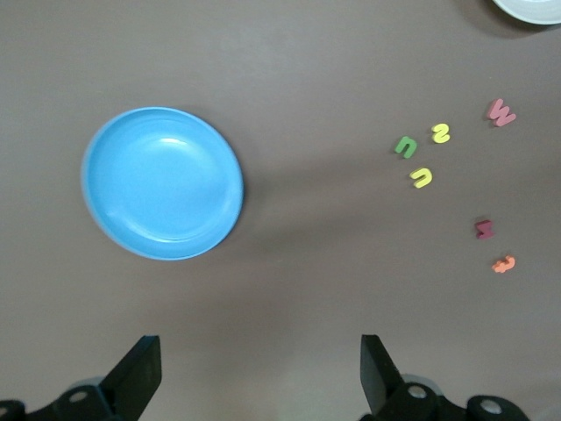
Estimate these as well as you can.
Prompt: how much left or right till im lined up with the blue plate located at <162, 183>
Response: 6 in to the left.

Prompt: How far ahead of the fingertips, along the approach axis, is the blue plate located at <162, 183>?
Response: ~11 in.

